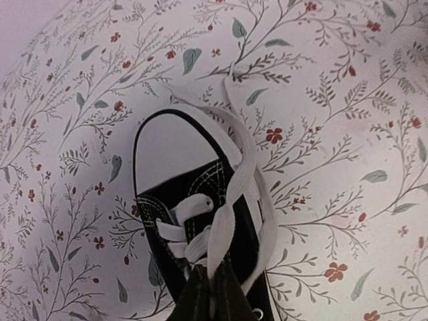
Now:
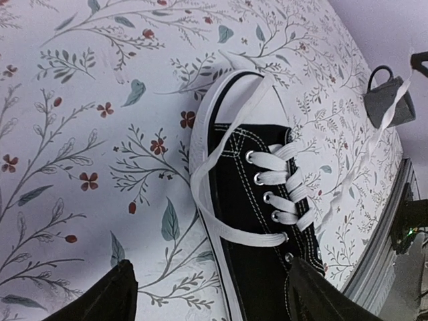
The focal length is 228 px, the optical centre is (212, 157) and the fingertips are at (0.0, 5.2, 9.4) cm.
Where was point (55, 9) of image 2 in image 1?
[60, 117]
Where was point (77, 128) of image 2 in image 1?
[87, 206]
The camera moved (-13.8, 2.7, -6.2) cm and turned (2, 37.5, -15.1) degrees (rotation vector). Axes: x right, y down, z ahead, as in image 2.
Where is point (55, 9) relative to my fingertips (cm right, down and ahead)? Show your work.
Match in image 1: (60, 117)
Lens distortion: too large to triangulate
Depth ≈ 14.6 cm
Right of the camera ≈ -14.5 cm
Down from the camera ≈ -13.7 cm
From the fingertips = (right, down, depth) - fingertips = (-14.5, -13.7, 14.6) - (0.0, 5.2, 9.4) = (-14.5, -18.9, 5.2) cm
Between the fingers? no
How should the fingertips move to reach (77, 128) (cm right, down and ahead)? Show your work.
Match in image 1: (87, 206)
Lens distortion: too large to triangulate
Depth ≈ 14.4 cm
Right of the camera ≈ -9.6 cm
Down from the camera ≈ -2.1 cm
From the fingertips = (right, down, depth) - fingertips = (-9.6, -2.1, 14.4) - (0.0, 5.2, 9.4) = (-9.6, -7.3, 5.0) cm
Between the fingers? no
